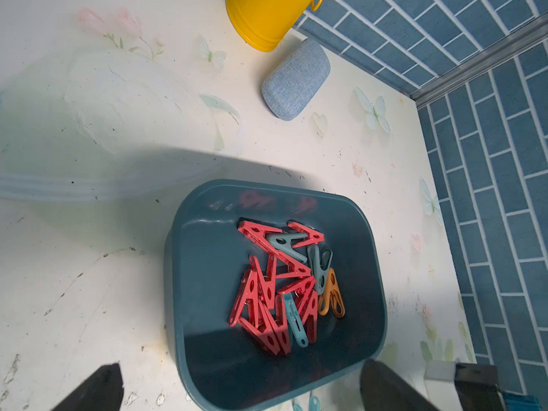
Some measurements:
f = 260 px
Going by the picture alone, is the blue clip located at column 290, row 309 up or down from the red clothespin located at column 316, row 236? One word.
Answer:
down
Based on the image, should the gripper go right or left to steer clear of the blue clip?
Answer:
left
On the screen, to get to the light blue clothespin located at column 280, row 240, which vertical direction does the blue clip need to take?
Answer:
up
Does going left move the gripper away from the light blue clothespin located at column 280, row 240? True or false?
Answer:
True.
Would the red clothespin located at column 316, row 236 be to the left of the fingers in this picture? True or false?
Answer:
False.
